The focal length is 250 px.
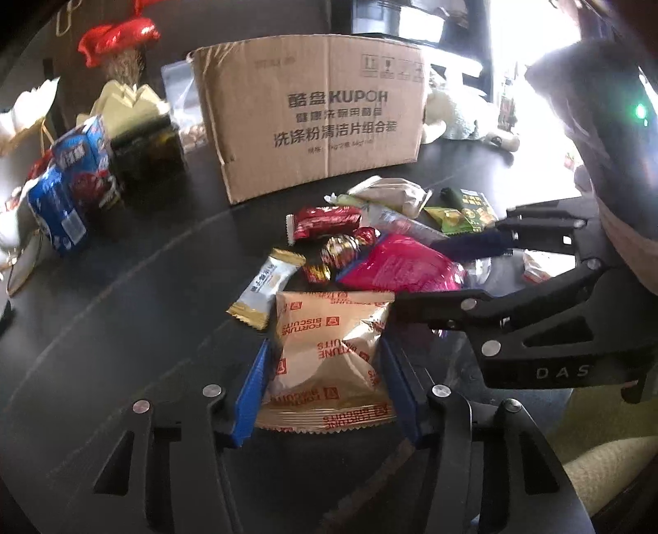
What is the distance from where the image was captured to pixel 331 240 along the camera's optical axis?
0.566 feet

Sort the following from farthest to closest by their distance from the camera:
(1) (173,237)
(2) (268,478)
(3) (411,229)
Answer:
(1) (173,237) > (3) (411,229) > (2) (268,478)

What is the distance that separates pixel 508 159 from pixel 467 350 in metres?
0.45

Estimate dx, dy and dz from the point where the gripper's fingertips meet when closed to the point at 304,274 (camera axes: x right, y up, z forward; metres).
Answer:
(-0.014, 0.038, 0.039)

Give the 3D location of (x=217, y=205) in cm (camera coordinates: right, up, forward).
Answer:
(-10.9, 7.4, 23.1)

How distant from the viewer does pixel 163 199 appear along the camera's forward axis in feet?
0.82

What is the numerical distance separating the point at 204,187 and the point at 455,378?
0.30m

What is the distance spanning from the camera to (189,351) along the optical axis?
13.5 cm

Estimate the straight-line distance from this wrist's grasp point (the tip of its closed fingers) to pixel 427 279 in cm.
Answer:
6.8

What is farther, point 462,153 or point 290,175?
point 462,153

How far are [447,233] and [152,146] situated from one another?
1.258 feet

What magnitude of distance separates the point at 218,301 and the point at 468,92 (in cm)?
57.6

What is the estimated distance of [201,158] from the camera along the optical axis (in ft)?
1.06

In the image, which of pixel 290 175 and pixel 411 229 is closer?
pixel 411 229

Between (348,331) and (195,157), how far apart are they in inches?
14.79

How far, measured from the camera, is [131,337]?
137mm

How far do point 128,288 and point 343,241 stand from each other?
0.594 ft

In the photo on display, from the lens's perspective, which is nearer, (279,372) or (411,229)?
(279,372)

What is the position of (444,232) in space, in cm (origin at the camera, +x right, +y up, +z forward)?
(10.0, 4.0, 19.4)

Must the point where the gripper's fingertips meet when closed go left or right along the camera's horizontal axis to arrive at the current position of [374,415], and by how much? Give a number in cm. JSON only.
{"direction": "right", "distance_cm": 2.0}

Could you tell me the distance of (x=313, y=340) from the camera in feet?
0.34

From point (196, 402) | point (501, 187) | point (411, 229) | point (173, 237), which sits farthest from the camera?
point (501, 187)

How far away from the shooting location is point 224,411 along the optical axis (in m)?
0.07

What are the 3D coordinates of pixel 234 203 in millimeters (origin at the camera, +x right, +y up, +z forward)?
(-85, 71, 218)

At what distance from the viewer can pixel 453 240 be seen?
14.8 centimetres

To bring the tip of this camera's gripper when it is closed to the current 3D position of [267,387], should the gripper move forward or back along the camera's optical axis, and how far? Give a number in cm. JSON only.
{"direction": "back", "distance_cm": 3.3}

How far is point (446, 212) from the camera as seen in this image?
20.2 centimetres
